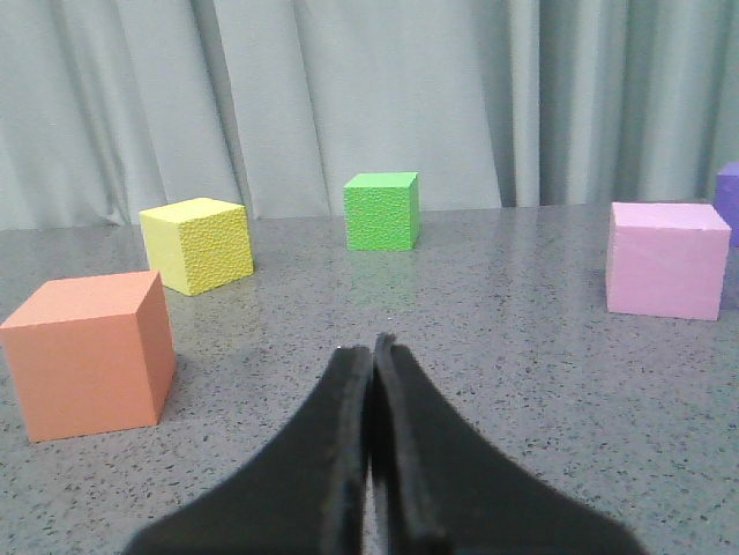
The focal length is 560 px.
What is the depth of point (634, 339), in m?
0.34
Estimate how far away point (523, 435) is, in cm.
26.1
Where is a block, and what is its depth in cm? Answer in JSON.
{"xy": [88, 341], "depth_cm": 26.6}
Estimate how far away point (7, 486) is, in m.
0.25
